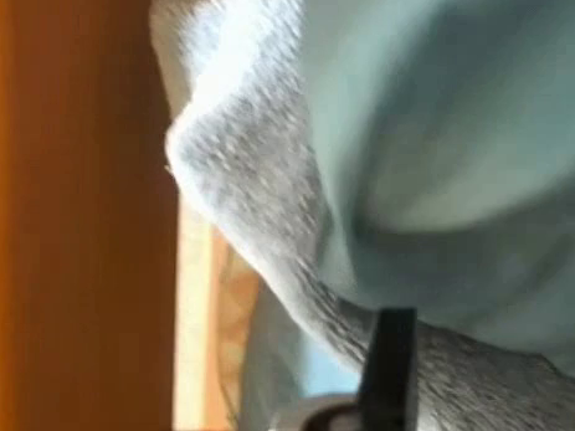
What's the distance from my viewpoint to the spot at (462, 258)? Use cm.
Around 25.9 cm
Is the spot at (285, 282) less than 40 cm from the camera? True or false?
True
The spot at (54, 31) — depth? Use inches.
Around 13.8 in
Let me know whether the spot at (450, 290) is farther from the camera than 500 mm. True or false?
False
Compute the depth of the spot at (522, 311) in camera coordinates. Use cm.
Around 27.1 cm
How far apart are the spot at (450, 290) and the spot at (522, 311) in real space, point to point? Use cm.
Around 2.6 cm
